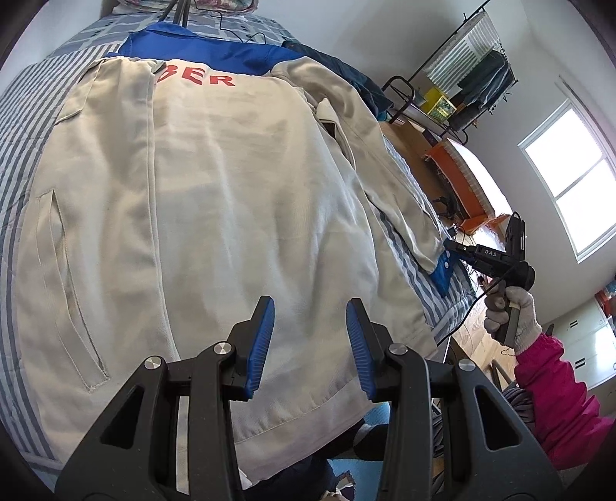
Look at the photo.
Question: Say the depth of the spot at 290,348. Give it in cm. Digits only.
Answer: 18.9

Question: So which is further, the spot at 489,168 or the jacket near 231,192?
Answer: spot at 489,168

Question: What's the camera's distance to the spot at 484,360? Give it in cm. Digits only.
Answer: 92.8

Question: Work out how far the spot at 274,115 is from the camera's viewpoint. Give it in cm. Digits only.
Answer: 33.1

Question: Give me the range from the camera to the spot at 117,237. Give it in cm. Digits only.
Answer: 15.4

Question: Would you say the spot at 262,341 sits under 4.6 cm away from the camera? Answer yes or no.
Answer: no

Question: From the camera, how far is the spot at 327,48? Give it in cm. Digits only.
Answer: 145.1

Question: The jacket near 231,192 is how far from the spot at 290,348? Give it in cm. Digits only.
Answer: 16.2

